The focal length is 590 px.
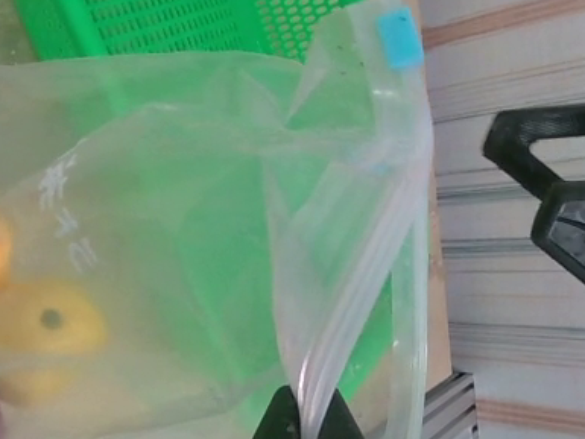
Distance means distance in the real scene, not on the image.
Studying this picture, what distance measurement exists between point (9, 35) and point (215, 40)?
0.542 feet

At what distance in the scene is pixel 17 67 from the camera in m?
0.34

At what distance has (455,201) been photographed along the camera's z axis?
821 millimetres

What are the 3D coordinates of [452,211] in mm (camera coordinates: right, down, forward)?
(223, -11, 825)

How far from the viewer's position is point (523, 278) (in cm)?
77.2

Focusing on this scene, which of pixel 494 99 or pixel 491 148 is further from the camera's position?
pixel 494 99

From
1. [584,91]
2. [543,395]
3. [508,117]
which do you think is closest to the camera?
[508,117]

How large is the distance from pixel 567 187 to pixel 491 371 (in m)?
0.74

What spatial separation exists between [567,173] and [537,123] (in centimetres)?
60.6

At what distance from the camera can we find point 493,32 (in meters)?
0.77

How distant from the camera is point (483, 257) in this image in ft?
2.63

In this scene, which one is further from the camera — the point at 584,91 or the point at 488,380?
the point at 488,380

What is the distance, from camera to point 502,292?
2.593 ft

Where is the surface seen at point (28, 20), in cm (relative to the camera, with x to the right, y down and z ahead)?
(-15.4, -11.6, 34.1)

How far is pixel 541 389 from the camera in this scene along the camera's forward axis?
0.77m

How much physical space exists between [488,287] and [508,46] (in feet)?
1.05

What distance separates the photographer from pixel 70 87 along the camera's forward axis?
32.8 cm

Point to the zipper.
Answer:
[371,252]
